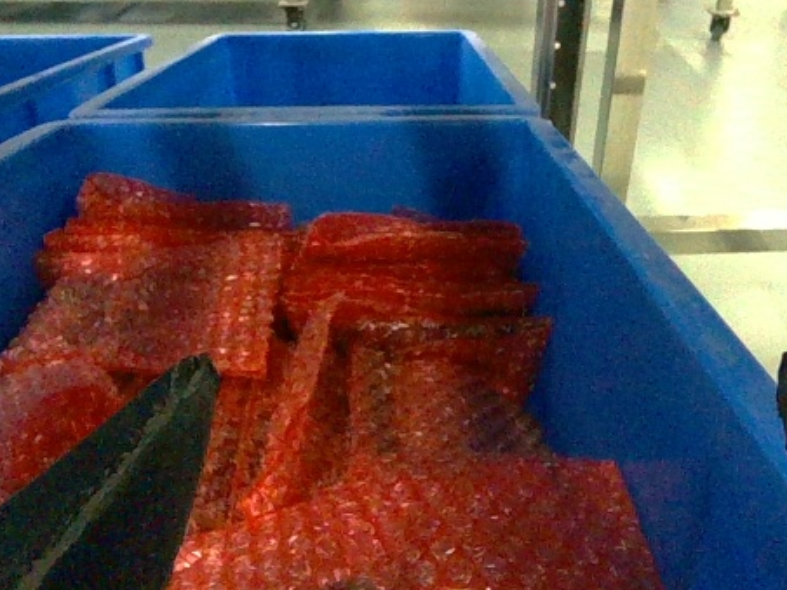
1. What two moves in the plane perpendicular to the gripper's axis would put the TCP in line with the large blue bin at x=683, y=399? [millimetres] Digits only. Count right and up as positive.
69, -86
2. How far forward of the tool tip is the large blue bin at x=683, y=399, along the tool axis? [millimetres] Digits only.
87
